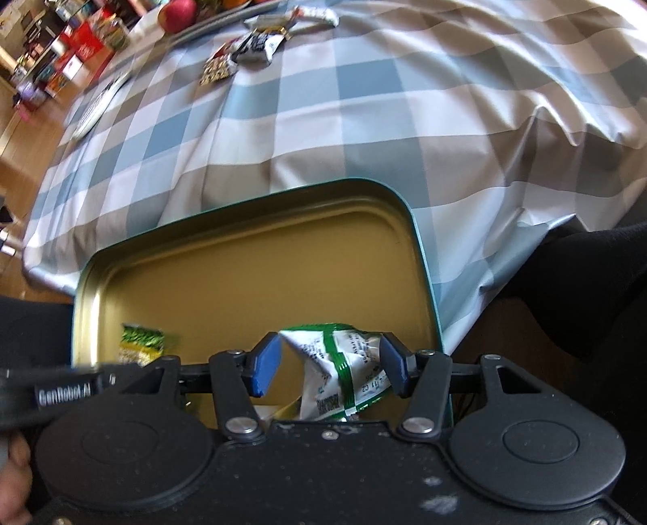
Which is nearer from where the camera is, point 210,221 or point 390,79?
point 210,221

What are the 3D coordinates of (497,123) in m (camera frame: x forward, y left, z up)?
(0.215, -0.146, 0.125)

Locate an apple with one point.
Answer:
[177, 14]

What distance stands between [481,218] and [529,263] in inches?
2.25

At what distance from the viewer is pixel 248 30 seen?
0.352 m

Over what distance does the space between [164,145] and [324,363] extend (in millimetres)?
319

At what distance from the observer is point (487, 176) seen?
0.204 meters

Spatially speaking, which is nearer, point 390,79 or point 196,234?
point 196,234

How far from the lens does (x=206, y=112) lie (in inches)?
11.73

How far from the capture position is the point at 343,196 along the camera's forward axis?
19.8 centimetres

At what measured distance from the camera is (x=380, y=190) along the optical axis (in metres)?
0.180

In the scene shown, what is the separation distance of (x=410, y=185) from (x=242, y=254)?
5.48 inches

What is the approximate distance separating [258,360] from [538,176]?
0.268 meters

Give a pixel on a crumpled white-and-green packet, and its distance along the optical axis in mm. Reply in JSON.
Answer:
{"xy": [335, 371], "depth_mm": 126}

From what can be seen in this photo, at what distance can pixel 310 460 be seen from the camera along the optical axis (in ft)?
0.154

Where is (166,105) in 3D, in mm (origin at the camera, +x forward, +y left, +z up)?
(329, 230, 222)

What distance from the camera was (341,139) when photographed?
9.49 inches

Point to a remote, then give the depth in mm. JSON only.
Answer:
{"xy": [101, 105], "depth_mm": 374}

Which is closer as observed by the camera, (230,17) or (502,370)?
(502,370)

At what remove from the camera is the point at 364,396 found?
131 millimetres
